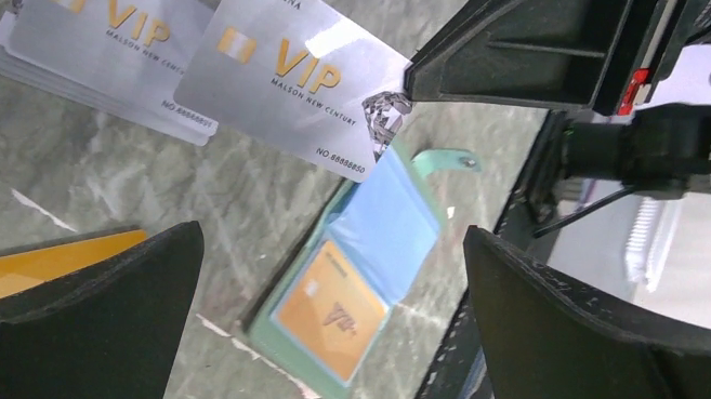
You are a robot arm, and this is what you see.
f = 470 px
Q1. The silvery-white card at (292, 77) stays put; to reach it, must the orange-gold card at (330, 313) move farther from the camera or closer to it?
A1. Closer.

Q2. Which direction should the gripper move sideways to line up with the silvery-white card at (292, 77)?
A2. Left.

Q3. From the orange-gold card at (330, 313), which vertical direction in the image leads to the silvery-white card at (292, 77)? Say up or down.
A3. Up.

